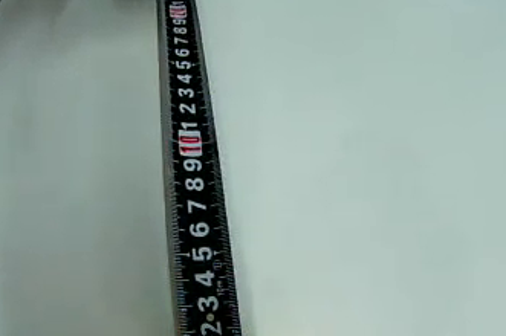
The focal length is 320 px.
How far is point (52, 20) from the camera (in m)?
0.19
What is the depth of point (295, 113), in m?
0.15
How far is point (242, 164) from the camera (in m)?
0.15
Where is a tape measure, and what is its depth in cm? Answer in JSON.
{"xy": [202, 268], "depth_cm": 11.8}
